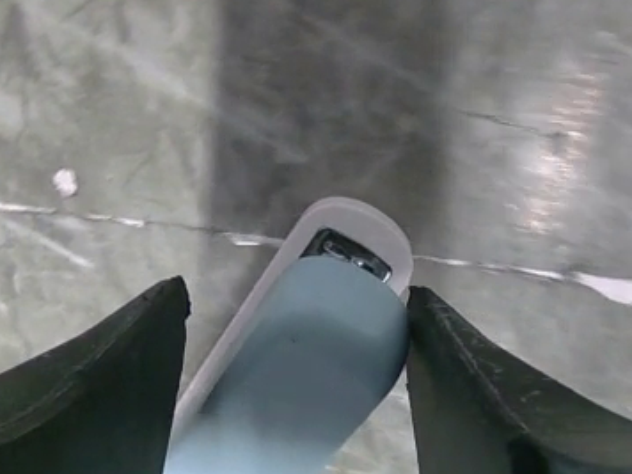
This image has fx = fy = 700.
1. Given the point at (77, 70) and the point at (423, 466), return the one closer to the camera. Answer in a sentence.
The point at (423, 466) sits closer.
2. Given the point at (446, 22) and the point at (119, 466), return the one closer to the camera. Answer in a sentence.
The point at (119, 466) sits closer.
3. Given the pale blue stapler located at (290, 410) and the point at (624, 313), return the one closer to the camera. Answer in a sentence.
The pale blue stapler located at (290, 410) sits closer.
4. How far is the point at (118, 68) from me, looking through this camera? Answer in a sentence.
The camera is 15.9 centimeters from the point at (118, 68).
5. How far is the point at (162, 112) from me, looking through this camera? Answer in a sentence.
I'd say 16.2 centimeters.
